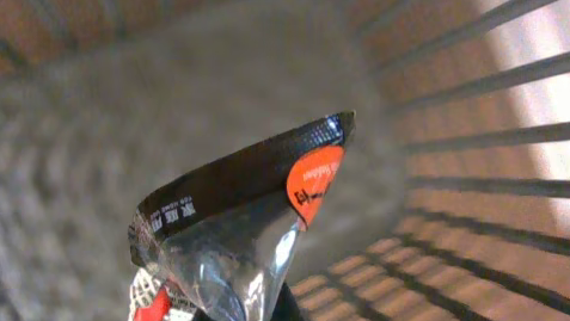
From where the camera stands, is the surface at (434, 209) or the surface at (29, 282) closer? Return JSON.
Answer: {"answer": "surface at (29, 282)"}
How far is the surface at (202, 125) from where the picture was taken? (in cm) Roughly is fine. Return JSON.
Answer: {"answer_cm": 28}
Is it more than 10 centimeters from the camera to the surface at (6, 201)? Return JSON.
Answer: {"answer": true}
